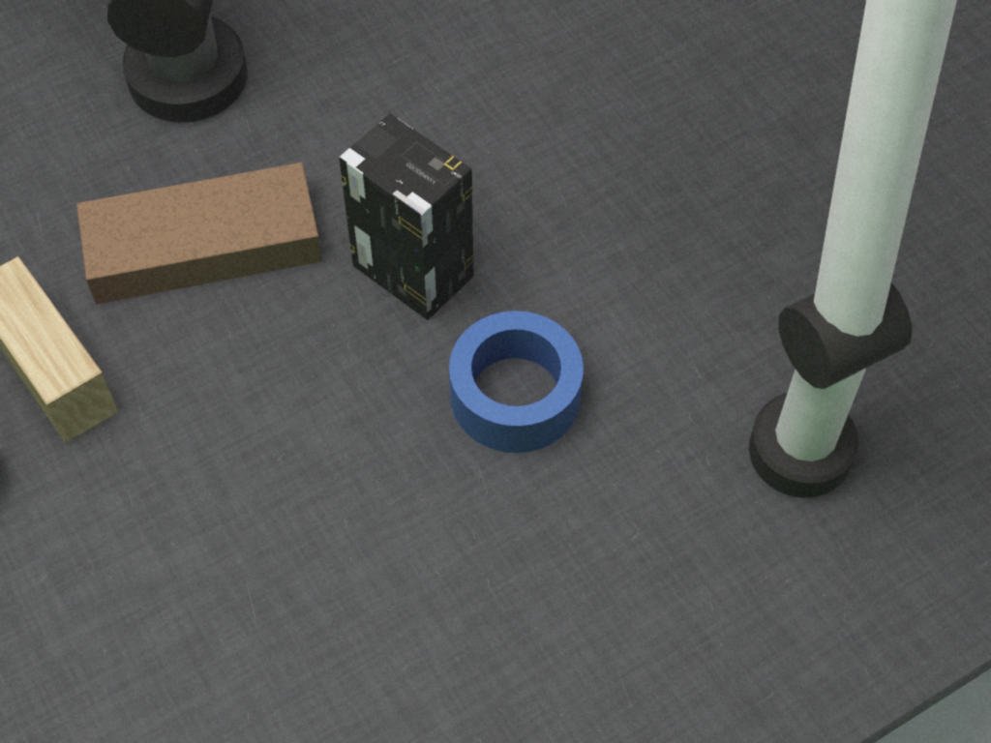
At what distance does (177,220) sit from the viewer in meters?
1.42

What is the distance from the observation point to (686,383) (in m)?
1.38

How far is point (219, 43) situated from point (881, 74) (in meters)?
0.79

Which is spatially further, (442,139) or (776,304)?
(442,139)

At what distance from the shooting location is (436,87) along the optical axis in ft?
5.09

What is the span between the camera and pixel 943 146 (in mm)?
1517

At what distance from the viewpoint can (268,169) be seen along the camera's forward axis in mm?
1448

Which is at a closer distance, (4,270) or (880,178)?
(880,178)

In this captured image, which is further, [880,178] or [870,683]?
[870,683]

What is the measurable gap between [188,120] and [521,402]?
1.455 ft

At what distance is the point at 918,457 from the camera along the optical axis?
134.3 cm

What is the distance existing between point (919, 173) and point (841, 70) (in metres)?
0.14

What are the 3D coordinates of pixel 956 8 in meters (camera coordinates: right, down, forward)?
(0.470, -0.370, 1.610)

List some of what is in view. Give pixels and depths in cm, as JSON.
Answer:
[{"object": "block", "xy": [49, 356], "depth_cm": 131.1}, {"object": "box", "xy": [408, 215], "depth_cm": 129.2}]

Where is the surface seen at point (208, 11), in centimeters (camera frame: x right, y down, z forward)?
(-25.9, -32.6, 142.9)

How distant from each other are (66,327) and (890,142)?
2.309 feet

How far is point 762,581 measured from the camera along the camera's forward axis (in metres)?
1.28

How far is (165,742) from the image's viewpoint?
121.4 centimetres
